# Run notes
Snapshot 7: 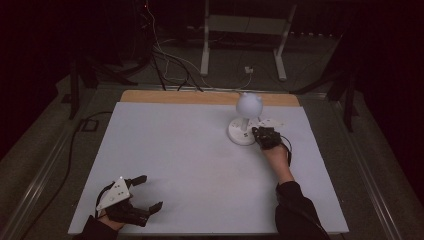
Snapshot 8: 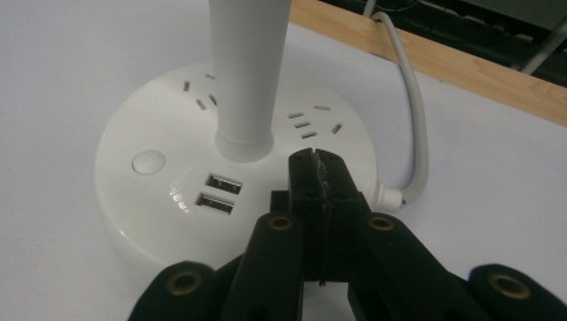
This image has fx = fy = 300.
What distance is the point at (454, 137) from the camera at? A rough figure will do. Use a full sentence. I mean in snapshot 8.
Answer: The camera is separated from the point at (454, 137) by 192 millimetres.
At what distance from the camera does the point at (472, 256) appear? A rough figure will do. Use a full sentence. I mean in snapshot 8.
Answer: Looking through the camera, the point at (472, 256) is about 143 millimetres away.
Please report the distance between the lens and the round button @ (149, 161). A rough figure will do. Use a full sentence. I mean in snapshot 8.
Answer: Measured from the camera, the round button @ (149, 161) is 115 millimetres away.
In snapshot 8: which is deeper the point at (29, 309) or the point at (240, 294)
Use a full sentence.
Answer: Of the point at (29, 309) and the point at (240, 294), the one with the larger depth is the point at (29, 309).
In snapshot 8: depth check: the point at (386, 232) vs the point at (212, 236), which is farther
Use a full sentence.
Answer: Of the point at (386, 232) and the point at (212, 236), the more distant from the viewpoint is the point at (212, 236).
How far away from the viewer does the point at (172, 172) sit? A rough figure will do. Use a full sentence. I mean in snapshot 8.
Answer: The estimated depth of the point at (172, 172) from the camera is 113 millimetres.
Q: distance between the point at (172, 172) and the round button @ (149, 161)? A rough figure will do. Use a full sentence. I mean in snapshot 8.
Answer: The straight-line distance between the point at (172, 172) and the round button @ (149, 161) is 11 millimetres.
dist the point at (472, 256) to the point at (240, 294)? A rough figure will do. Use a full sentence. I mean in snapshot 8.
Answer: The real-world distance between the point at (472, 256) and the point at (240, 294) is approximately 137 millimetres.
